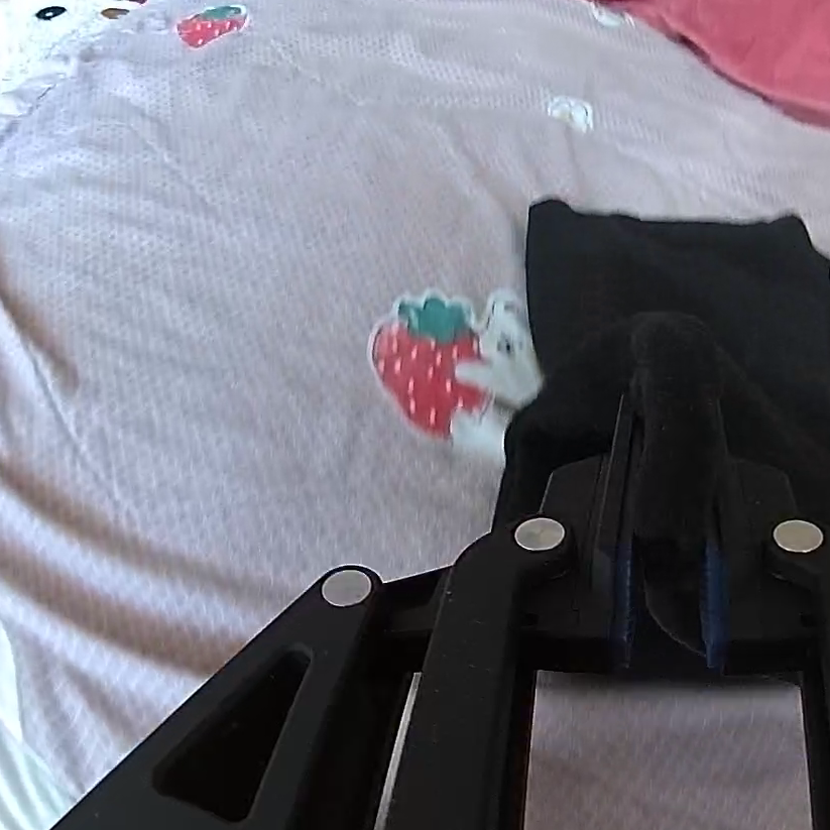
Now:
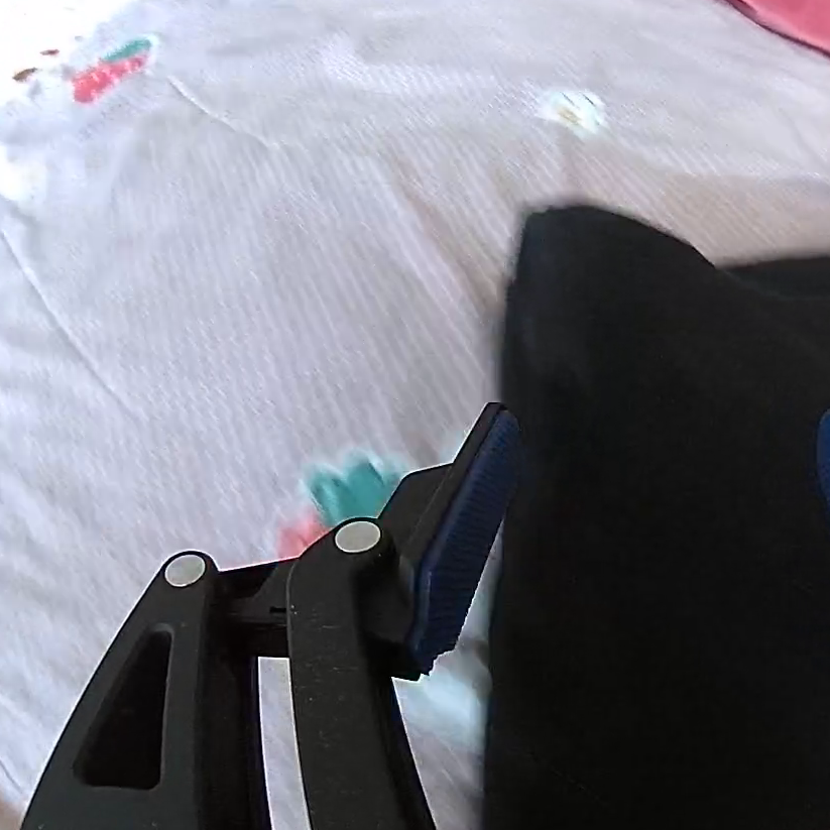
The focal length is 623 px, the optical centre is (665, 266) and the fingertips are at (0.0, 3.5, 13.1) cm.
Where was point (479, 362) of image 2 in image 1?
[512, 257]
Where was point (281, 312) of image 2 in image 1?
[378, 205]
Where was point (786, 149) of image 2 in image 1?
[721, 159]
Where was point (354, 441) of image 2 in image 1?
[430, 286]
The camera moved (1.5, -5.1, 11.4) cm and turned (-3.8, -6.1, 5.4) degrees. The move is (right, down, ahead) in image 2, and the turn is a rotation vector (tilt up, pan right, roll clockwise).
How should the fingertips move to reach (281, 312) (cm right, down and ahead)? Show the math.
In image 1: (378, 205)
Lens distortion: too large to triangulate
Depth ≈ 17.8 cm
Right of the camera ≈ -12.7 cm
Down from the camera ≈ 1.5 cm
From the fingertips = (right, down, depth) - fingertips = (-12.7, 1.5, 17.8) - (0.0, 3.5, 13.1) = (-12.7, -2.0, 4.7) cm
Would closing now pinch that exact spot? no
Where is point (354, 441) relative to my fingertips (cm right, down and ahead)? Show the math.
In image 1: (430, 286)
Lens distortion: too large to triangulate
Depth ≈ 16.0 cm
Right of the camera ≈ -9.1 cm
Down from the camera ≈ 5.1 cm
From the fingertips = (right, down, depth) - fingertips = (-9.1, 5.1, 16.0) - (0.0, 3.5, 13.1) = (-9.1, 1.6, 2.9) cm
Would closing now pinch that exact spot? no
